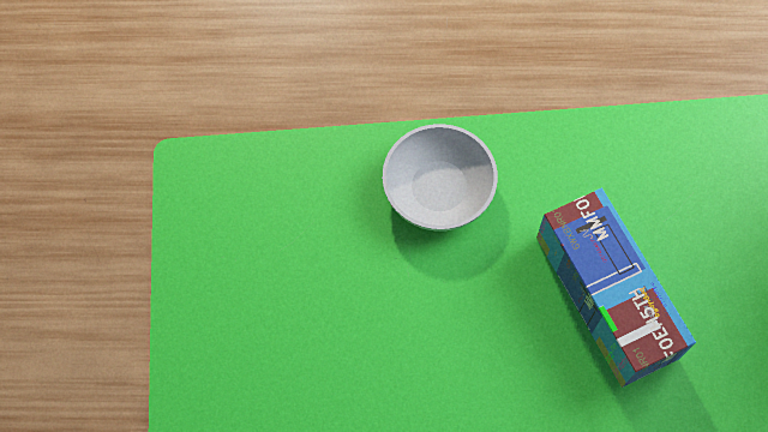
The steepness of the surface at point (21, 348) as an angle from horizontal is 0 degrees.
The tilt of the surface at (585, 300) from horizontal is 90 degrees.
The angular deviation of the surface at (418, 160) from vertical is 66 degrees.
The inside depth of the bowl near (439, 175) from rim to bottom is 2.3 cm.
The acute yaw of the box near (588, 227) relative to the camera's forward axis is 22 degrees.
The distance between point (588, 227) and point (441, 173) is 14.8 cm.
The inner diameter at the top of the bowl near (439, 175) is 9.3 cm.
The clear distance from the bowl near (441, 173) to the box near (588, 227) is 4.7 cm.
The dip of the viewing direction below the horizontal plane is 68 degrees.
